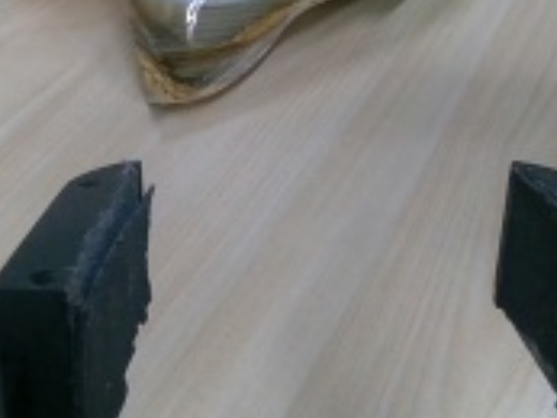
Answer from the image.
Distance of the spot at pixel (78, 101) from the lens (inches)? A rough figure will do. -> 9
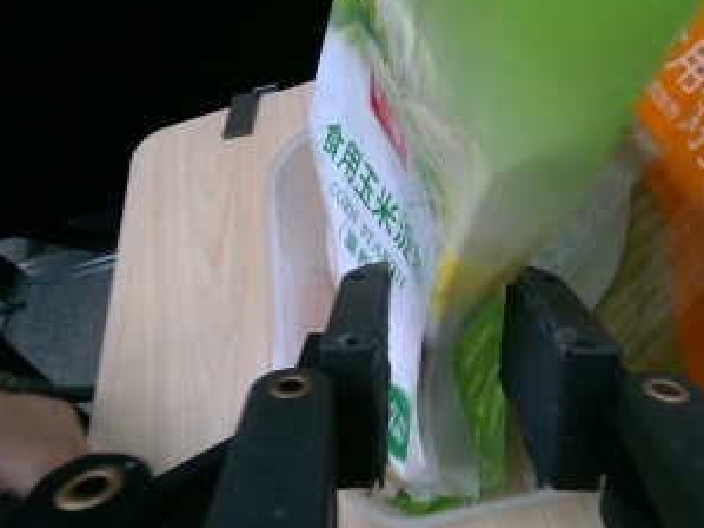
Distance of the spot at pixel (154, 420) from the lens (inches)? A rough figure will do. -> 10
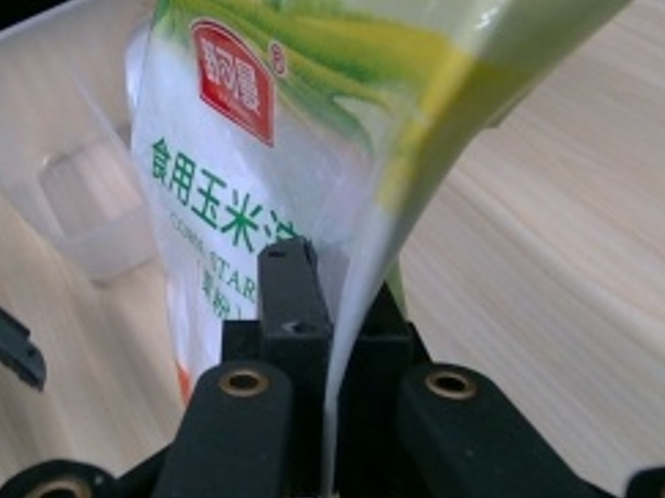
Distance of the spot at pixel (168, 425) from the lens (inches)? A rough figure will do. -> 11
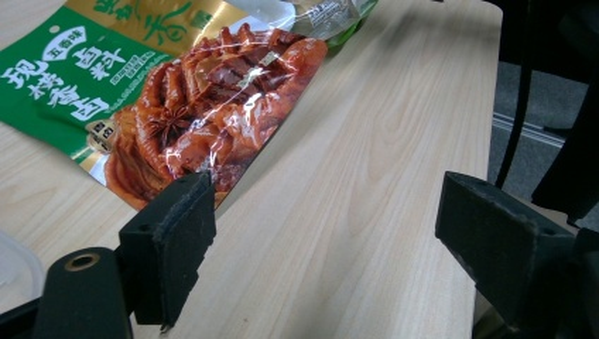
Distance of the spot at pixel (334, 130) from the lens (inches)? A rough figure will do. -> 9
